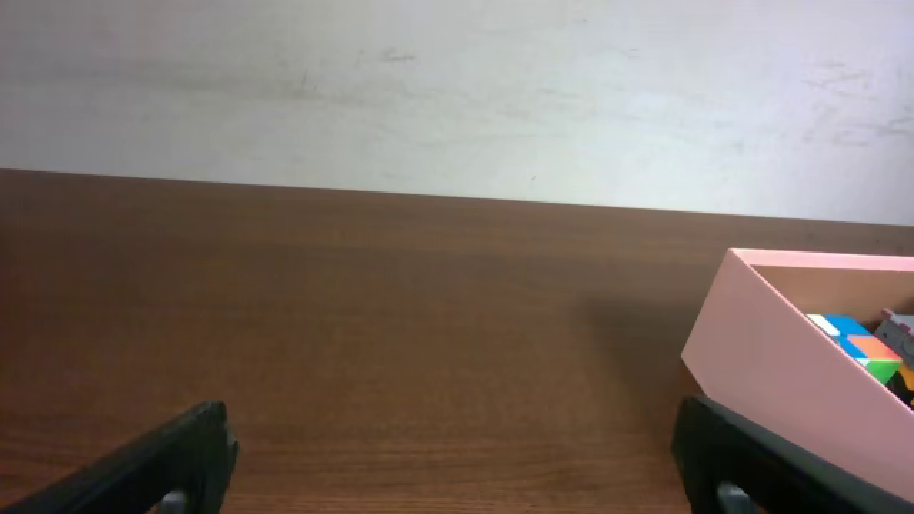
Compared with the jaws, the box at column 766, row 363 is off to the right.
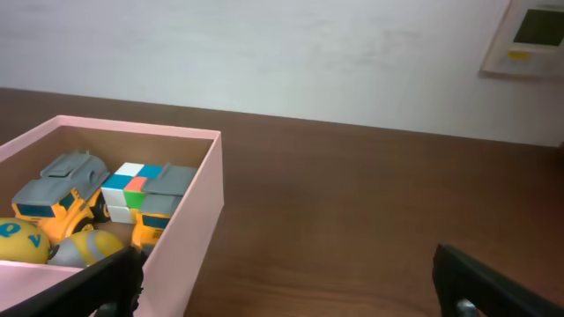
Compared with the jaws, the cube at column 116, row 183 is off to the left.
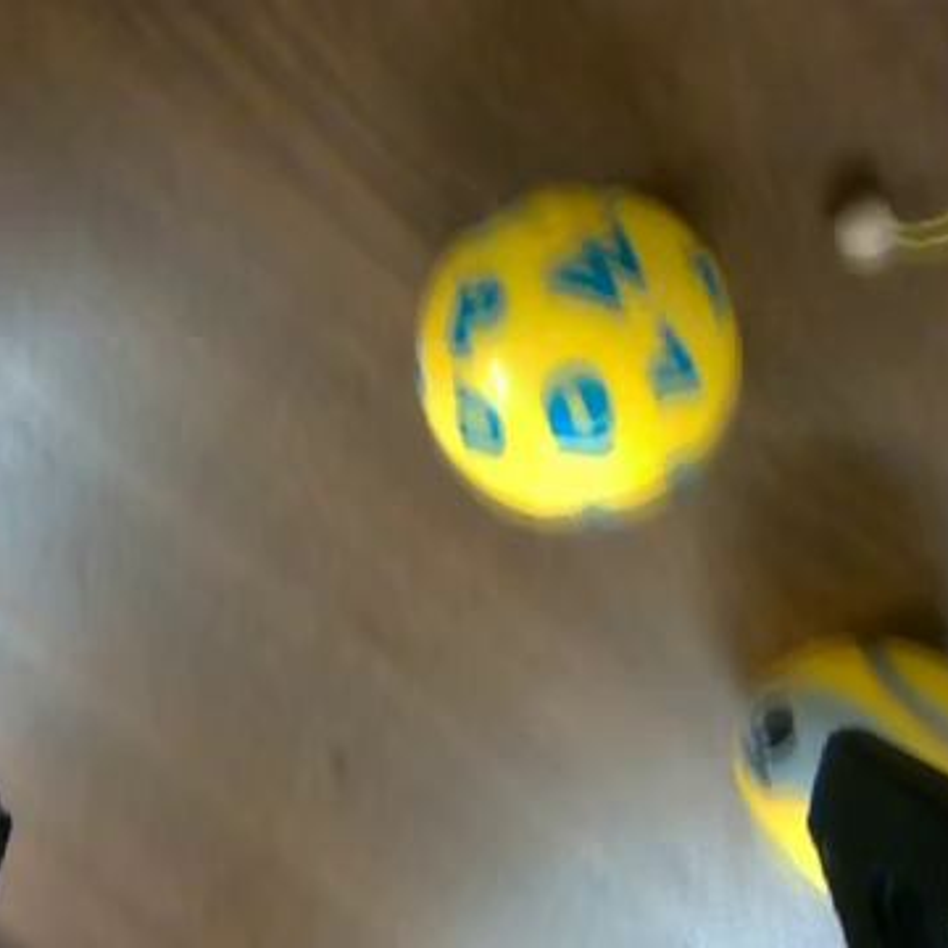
Compared with the jaws, the yellow ball at column 580, row 343 is off to the right.
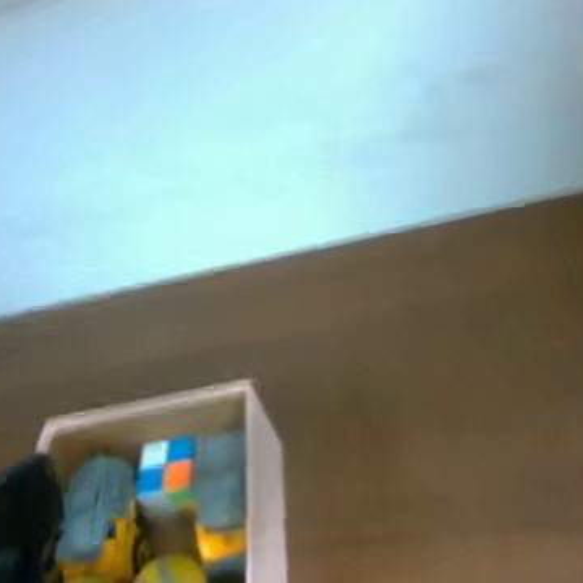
Compared with the jaws, the box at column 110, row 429 is off to the left.
